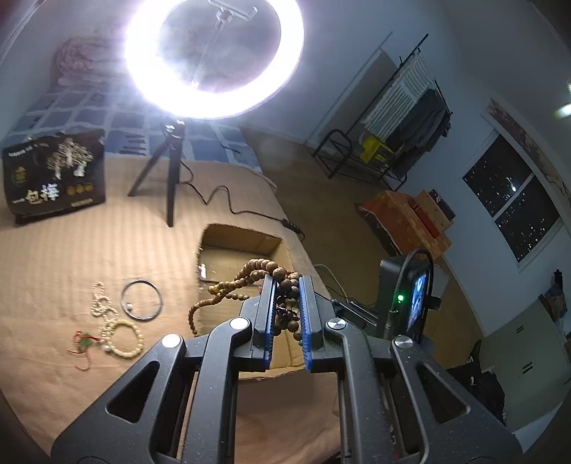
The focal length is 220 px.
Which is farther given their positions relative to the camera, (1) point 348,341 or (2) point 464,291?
(2) point 464,291

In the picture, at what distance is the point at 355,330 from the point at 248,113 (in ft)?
6.307

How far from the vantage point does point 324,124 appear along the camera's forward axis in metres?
2.102

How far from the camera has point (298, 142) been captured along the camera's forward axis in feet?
7.117

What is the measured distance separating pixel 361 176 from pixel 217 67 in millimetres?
2489

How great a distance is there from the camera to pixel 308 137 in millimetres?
2164

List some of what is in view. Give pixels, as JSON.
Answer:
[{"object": "wooden bead strand", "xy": [249, 281]}, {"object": "pearl bracelet", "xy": [123, 338]}, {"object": "metal ring", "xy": [141, 299]}]

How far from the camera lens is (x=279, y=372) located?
276mm

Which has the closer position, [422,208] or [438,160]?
[422,208]

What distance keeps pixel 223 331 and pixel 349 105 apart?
7.846ft

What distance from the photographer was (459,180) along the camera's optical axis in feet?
7.552

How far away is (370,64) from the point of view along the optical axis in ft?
5.268

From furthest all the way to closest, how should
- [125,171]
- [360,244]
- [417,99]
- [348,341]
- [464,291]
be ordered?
[464,291]
[417,99]
[360,244]
[125,171]
[348,341]

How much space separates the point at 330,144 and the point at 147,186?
2252mm

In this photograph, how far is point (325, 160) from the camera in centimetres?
215.3

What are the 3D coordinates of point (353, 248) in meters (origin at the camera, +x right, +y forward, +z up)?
(0.428, 1.354, -0.151)

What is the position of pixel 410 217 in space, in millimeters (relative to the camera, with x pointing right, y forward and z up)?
(977, 1530, 63)

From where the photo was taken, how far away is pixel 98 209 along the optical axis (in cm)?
31.8
